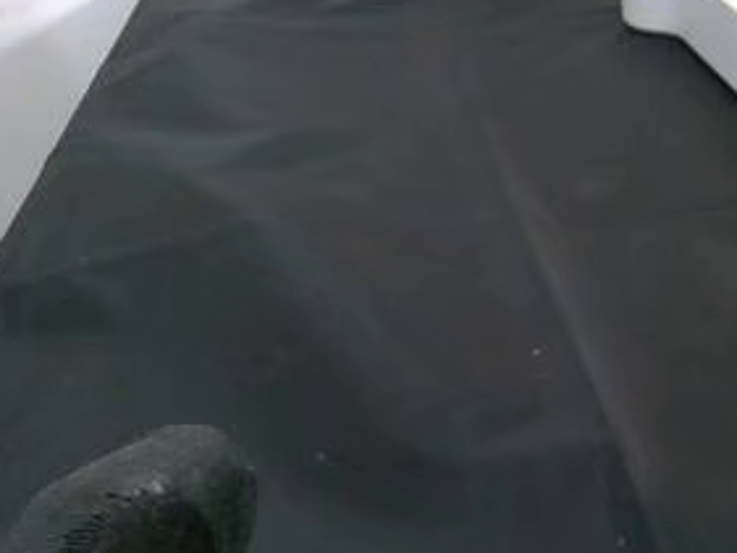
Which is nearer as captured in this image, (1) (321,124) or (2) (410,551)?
(2) (410,551)

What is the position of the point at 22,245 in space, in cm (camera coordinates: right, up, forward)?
(-10.8, 0.9, 35.8)

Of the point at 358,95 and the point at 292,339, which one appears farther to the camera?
the point at 358,95

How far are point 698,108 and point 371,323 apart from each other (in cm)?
16.7

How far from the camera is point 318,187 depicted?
0.360 metres

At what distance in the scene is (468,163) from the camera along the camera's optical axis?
1.185 ft

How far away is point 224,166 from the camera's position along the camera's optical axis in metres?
0.385

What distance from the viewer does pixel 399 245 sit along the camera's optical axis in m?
0.318

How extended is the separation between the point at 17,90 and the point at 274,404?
59.5 centimetres

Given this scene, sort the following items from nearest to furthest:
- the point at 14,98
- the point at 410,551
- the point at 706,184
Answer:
the point at 410,551
the point at 706,184
the point at 14,98

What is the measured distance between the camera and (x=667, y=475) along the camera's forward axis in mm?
218

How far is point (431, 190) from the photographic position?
0.347m

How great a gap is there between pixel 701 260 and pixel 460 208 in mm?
79

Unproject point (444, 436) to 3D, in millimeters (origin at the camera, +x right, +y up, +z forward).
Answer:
(18, -36, 240)

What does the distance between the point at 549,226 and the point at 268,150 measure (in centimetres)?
12.1

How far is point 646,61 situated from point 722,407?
226 millimetres

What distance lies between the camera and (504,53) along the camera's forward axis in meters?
0.449

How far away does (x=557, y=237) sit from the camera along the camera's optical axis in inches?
12.19

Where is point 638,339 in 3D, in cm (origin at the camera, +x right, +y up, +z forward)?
(6.8, -1.6, 26.0)

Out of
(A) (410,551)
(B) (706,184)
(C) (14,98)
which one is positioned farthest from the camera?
(C) (14,98)

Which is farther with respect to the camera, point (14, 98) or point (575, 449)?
point (14, 98)

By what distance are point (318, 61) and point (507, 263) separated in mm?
204

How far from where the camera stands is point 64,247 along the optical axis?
0.351 meters
